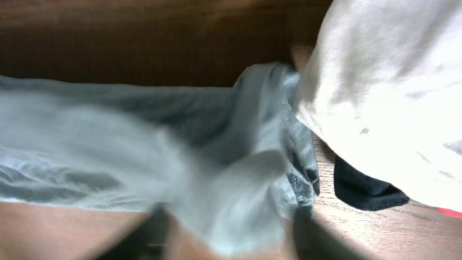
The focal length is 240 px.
TCP line-up move for the cloth near (x=379, y=105): 2.2 inches right; 1.7 inches up
forward gap from fingertips along the gripper's axis to the cloth near (x=379, y=105): 0.5 inches
